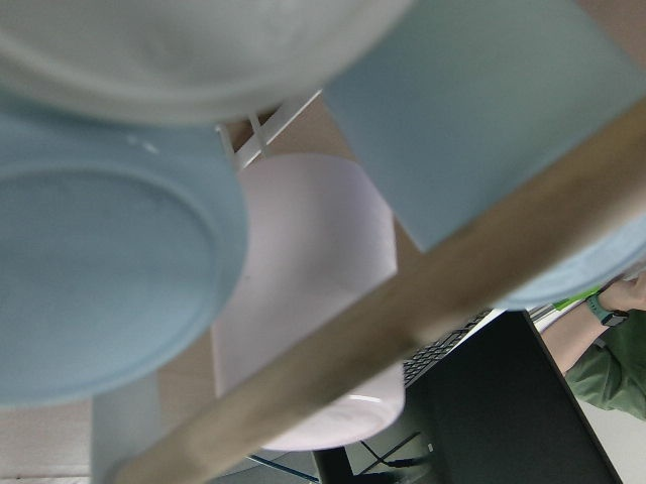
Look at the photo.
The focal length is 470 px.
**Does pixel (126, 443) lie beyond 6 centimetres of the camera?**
Yes

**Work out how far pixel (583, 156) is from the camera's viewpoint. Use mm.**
About 64 millimetres

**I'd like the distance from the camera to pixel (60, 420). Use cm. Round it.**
About 43 centimetres

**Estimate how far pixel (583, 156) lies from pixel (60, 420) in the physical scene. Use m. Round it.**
About 0.50 metres

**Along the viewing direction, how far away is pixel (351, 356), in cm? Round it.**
About 8 centimetres

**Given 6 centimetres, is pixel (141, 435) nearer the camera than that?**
No

